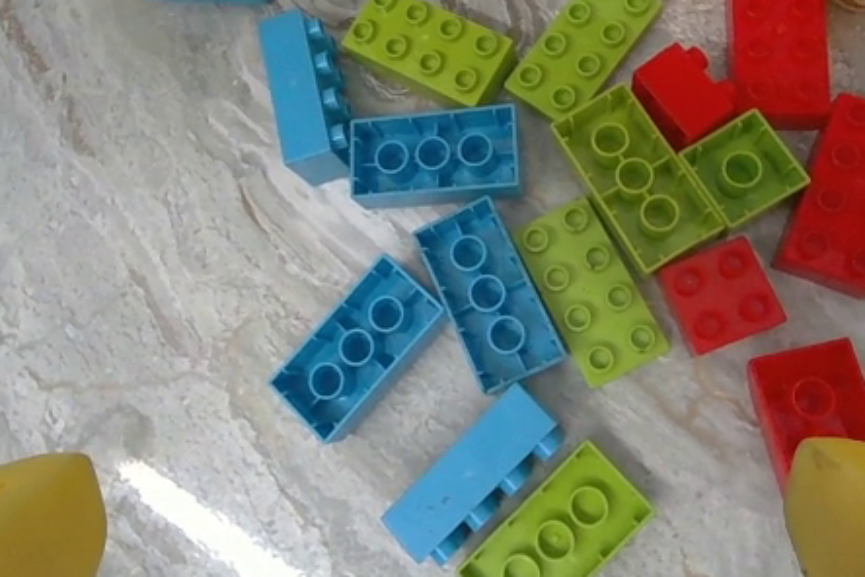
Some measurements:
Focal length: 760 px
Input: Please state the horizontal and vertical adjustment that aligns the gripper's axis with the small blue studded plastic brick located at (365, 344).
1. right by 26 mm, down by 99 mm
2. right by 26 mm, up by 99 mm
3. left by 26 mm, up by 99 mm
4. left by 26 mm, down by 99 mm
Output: 4. left by 26 mm, down by 99 mm
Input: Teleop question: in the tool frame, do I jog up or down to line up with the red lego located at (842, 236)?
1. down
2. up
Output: 1. down
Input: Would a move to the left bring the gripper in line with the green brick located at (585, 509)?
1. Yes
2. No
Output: 2. No
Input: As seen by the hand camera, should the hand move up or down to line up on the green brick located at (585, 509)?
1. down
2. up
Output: 1. down
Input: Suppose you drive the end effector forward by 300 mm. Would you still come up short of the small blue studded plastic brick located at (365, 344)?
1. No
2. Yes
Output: 1. No
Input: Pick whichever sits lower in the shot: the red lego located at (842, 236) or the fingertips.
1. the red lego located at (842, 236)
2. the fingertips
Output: 2. the fingertips
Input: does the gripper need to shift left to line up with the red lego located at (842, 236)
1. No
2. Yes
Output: 1. No
